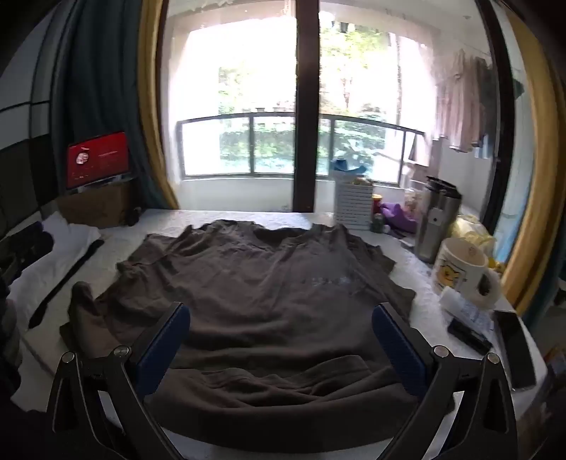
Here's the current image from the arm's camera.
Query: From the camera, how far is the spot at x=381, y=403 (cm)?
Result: 14.6 cm
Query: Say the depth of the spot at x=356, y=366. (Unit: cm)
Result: 18.9 cm
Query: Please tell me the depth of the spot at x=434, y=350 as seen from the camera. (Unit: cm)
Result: 6.2 cm
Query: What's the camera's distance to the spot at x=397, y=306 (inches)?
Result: 10.3 in
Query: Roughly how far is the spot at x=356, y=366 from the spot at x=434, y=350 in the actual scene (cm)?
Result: 15.3 cm
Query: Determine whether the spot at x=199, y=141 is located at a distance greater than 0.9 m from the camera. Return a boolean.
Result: True
